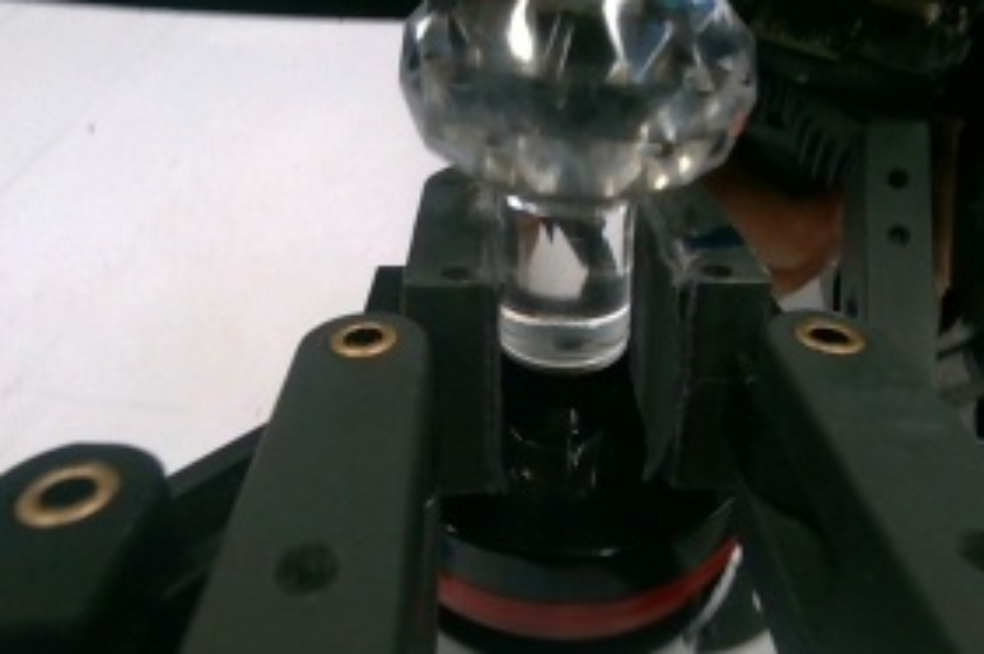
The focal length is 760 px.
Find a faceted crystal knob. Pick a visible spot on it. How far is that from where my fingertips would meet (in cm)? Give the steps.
Where the fingertips would meet: pixel (549, 244), depth ≈ 10.8 cm
Faceted crystal knob: pixel (579, 54), depth ≈ 7.6 cm
Ahead = object depth - fingertip depth = 7.6 - 10.8 = -3.2 cm
Right of the fingertips ≈ 0.2 cm
Down from the fingertips ≈ -1.8 cm
Distance = √(ahead² + right² + down²) = √((-3.2)² + 0.2² + (-1.8)²) = 3.7 cm
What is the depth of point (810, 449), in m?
0.063
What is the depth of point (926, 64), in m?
0.121
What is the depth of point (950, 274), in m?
0.125
